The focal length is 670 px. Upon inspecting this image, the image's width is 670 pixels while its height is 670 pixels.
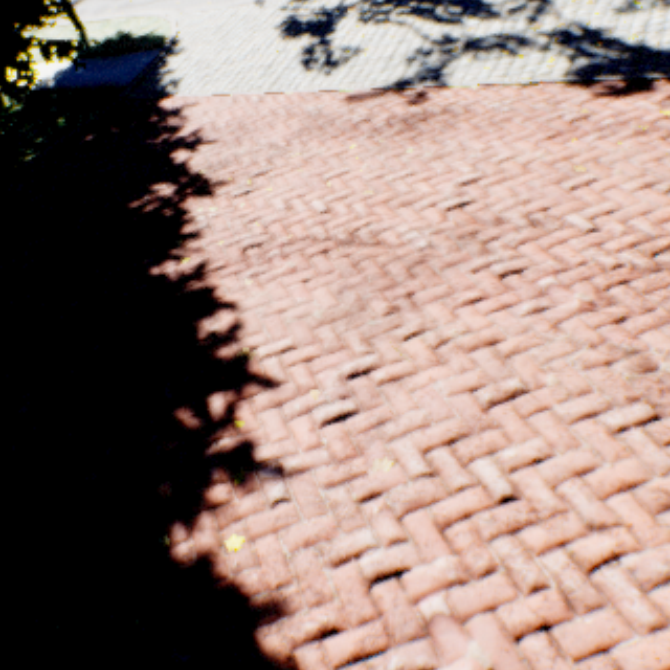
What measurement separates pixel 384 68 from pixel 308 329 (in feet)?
17.4

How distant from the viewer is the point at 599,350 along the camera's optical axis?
4676 mm

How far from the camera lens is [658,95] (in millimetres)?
7063

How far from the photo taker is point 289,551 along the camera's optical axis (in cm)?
404

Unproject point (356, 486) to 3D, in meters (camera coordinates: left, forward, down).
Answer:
(-0.11, 4.27, 0.90)

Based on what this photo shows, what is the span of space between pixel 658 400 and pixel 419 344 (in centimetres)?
155

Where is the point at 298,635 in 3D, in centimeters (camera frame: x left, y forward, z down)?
(21, 368, 152)

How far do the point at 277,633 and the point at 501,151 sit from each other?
5.11 metres

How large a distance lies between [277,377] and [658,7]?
6822mm

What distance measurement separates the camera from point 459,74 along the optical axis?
27.8 feet

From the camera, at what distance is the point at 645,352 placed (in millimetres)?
4582

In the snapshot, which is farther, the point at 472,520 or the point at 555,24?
the point at 555,24

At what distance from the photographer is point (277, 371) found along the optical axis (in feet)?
17.0

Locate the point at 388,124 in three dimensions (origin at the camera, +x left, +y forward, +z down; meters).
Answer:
(-0.63, 7.98, -2.58)

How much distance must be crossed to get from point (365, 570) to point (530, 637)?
34.1 inches

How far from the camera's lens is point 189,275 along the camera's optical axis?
6.46 metres

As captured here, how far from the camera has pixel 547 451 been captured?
4.19m

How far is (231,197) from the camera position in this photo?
747 centimetres

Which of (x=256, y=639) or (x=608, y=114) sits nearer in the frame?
(x=256, y=639)

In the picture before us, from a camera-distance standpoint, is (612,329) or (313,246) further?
(313,246)

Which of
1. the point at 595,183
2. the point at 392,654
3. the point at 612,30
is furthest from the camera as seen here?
the point at 612,30

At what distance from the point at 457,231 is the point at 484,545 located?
9.88ft

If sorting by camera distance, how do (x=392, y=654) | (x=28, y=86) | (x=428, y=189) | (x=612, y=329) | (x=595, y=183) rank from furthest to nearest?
(x=28, y=86), (x=428, y=189), (x=595, y=183), (x=612, y=329), (x=392, y=654)
